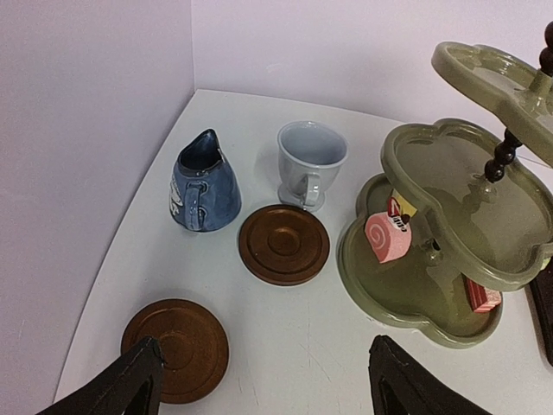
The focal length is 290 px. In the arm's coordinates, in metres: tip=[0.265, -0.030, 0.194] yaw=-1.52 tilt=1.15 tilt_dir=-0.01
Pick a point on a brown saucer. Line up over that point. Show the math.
Brown saucer: at (191, 336)
Going straight down, the gripper lands at: (245, 390)
Offset right in the picture ≈ -0.055 m
Offset up in the picture ≈ 0.051 m
Picture right, in the arm's axes = (cos(yaw), sin(yaw)) = (cos(-1.52), sin(-1.52)) = (0.051, -0.999)
Picture up, in the arm's axes = (-sin(yaw), cos(yaw)) = (0.999, 0.051)
Move = offset right * picture right + offset up * picture up = -0.055 * (0.051, -0.999) + 0.051 * (0.999, 0.051) = (0.048, 0.058) m
Goal = tip + move = (0.265, -0.030) + (0.048, 0.058) = (0.313, 0.028) m
Distance to move = sqrt(0.048^2 + 0.058^2) = 0.075 m
Lined up to begin with (within 0.02 m)? 0.075 >= 0.02, so no
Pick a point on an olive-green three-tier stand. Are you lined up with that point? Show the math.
Olive-green three-tier stand: at (480, 224)
Going straight down, the gripper lands at: (245, 390)
Offset right in the picture ≈ 0.210 m
Offset up in the picture ≈ 0.112 m
Picture right, in the arm's axes = (cos(yaw), sin(yaw)) = (cos(-1.52), sin(-1.52)) = (0.051, -0.999)
Picture up, in the arm's axes = (-sin(yaw), cos(yaw)) = (0.999, 0.051)
Move = offset right * picture right + offset up * picture up = 0.210 * (0.051, -0.999) + 0.112 * (0.999, 0.051) = (0.123, -0.204) m
Goal = tip + move = (0.265, -0.030) + (0.123, -0.204) = (0.388, -0.234) m
Distance to move = sqrt(0.123^2 + (-0.204)^2) = 0.238 m
Lined up (within 0.02 m)? 0.238 >= 0.02, so no
